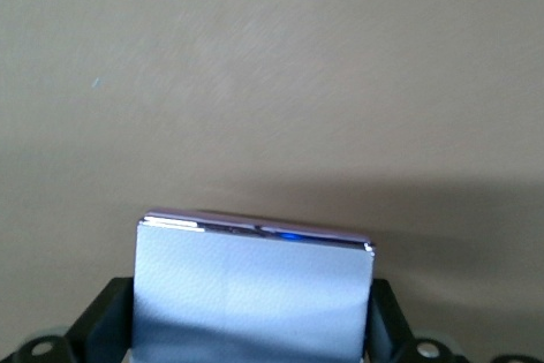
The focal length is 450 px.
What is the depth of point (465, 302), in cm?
15.9
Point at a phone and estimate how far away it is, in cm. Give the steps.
Pixel: (250, 304)
Opposite edges: (133, 307), (365, 321)
Size in the image = sqrt((365 - 133)^2 + (321 - 307)^2) = 232 px
Real size ≈ 7.2 cm
Distance from the camera = focal length * real size / size in the image = 450 * 7.2 / 232 = 14.0 cm
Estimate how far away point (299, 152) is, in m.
0.166
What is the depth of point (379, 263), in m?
0.162
